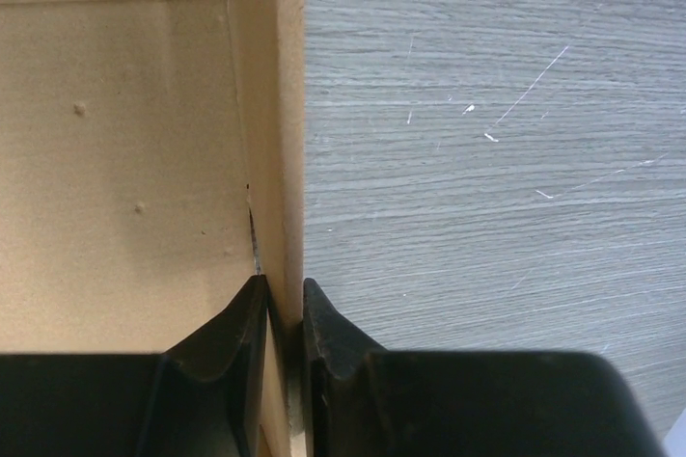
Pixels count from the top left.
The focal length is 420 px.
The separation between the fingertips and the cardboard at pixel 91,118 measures 8.2 centimeters.
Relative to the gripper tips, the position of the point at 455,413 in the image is lower.
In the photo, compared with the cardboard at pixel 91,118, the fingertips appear lower.
